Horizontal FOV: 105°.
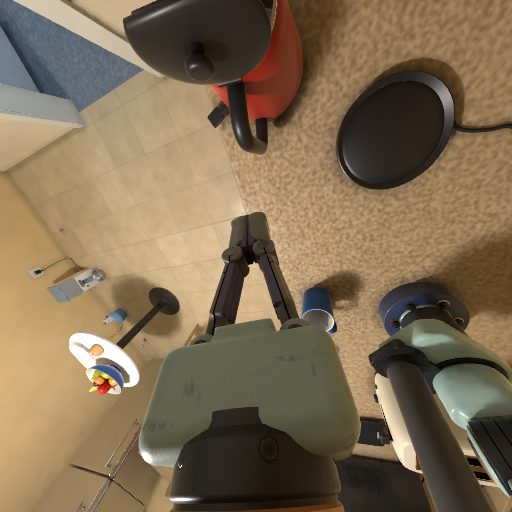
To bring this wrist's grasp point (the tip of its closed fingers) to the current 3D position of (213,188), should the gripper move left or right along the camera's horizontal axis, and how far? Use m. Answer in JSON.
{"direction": "left", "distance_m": 0.306}

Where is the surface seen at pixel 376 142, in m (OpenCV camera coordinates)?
(0.224, -0.211, 0.363)

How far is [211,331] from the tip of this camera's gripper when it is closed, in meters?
0.068

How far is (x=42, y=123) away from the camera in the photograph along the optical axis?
4.111ft

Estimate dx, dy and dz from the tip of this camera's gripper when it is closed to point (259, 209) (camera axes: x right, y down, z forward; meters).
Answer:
(0.012, -0.103, 0.359)

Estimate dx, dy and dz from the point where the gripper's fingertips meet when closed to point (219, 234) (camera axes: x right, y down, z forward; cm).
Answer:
(-29.2, -16.1, 145.1)

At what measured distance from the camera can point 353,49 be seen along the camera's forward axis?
328 mm

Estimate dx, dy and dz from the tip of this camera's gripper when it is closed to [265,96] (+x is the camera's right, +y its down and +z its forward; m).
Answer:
(0.018, -0.224, 0.161)

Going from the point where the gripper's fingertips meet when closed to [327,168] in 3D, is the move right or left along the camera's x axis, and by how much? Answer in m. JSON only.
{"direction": "right", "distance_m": 0.155}

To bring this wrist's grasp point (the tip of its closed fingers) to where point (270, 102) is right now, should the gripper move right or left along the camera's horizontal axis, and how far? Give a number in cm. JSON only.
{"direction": "right", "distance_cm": 2.7}

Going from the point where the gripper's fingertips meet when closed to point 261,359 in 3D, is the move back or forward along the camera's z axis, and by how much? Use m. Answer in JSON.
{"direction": "back", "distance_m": 0.076}

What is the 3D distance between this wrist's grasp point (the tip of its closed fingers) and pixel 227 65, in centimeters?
17.8

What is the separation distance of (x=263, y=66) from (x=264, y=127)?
0.447 feet

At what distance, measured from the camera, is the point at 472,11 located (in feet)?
0.929

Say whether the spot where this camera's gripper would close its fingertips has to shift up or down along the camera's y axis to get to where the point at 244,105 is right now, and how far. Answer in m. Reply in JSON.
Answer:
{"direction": "up", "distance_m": 0.175}

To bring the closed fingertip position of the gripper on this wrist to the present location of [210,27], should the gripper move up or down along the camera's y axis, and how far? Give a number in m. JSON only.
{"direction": "up", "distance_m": 0.155}

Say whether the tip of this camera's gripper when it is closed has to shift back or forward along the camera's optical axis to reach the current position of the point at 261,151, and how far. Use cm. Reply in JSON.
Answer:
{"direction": "forward", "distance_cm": 21.0}

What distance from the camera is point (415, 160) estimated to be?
0.361m

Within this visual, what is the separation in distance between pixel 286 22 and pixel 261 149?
141 mm

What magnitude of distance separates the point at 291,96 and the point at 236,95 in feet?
0.549
